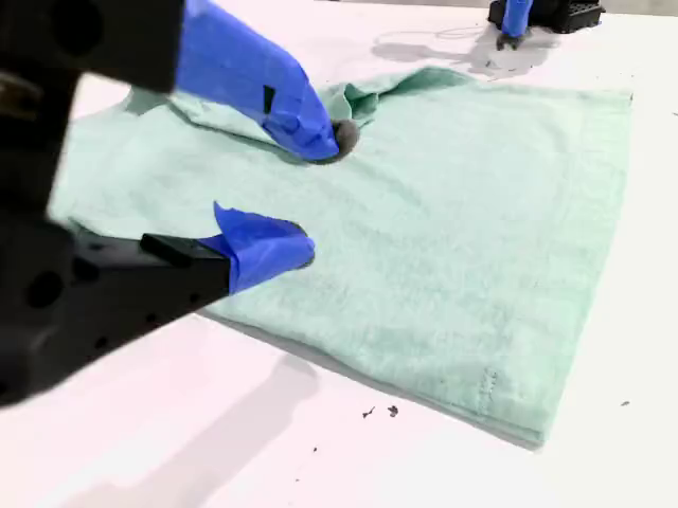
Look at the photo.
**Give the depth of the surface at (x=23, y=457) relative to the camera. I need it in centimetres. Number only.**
21.9

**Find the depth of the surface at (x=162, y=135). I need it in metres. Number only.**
0.408

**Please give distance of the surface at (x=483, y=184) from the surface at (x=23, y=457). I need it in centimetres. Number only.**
33.0

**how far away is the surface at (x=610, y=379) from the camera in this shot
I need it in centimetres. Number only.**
21.3

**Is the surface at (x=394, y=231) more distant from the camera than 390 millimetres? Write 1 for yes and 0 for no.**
0

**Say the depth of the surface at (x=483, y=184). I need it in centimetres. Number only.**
30.9

